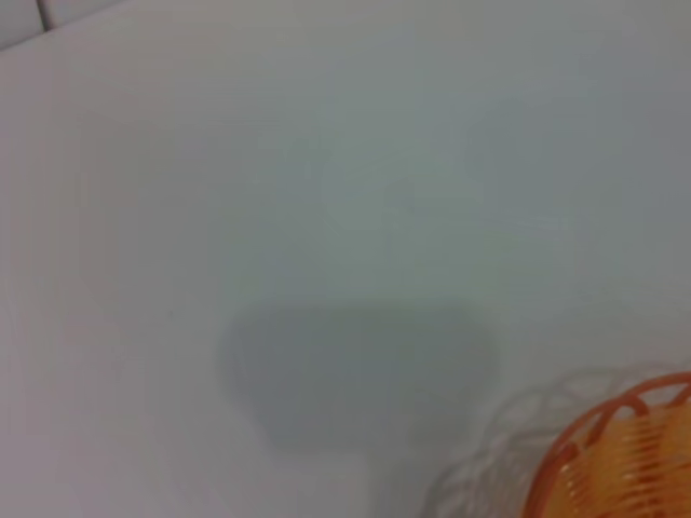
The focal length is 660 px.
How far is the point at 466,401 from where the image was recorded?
0.813 feet

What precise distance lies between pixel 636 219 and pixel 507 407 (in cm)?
12.2

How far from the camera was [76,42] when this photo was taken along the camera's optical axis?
340 mm

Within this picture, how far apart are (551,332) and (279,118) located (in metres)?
0.163

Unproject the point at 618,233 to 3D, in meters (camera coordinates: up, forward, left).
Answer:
(0.013, 0.303, -0.128)

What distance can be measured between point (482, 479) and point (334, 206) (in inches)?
5.15

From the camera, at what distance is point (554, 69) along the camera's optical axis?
0.367m

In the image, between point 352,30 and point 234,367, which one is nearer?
point 234,367

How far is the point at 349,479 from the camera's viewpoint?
0.746 ft

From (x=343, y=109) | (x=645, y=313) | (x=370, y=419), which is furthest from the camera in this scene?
(x=343, y=109)

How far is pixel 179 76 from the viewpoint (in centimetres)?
33.5

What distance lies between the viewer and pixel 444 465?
233mm

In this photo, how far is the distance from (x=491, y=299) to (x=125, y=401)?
0.490 ft

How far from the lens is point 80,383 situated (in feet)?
0.780

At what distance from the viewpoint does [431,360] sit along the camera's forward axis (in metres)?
0.256

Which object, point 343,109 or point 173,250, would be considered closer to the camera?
point 173,250

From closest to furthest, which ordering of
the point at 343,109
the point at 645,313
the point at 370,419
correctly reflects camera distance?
the point at 370,419, the point at 645,313, the point at 343,109

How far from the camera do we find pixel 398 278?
277 mm

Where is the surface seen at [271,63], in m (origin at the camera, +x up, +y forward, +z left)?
(0.105, 0.347, 0.035)

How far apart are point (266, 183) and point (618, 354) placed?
16.6 cm

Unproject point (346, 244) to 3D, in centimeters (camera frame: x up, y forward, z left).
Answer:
(0.8, 28.5, -0.3)

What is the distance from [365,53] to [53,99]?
16.1cm

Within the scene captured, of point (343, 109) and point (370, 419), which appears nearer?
point (370, 419)
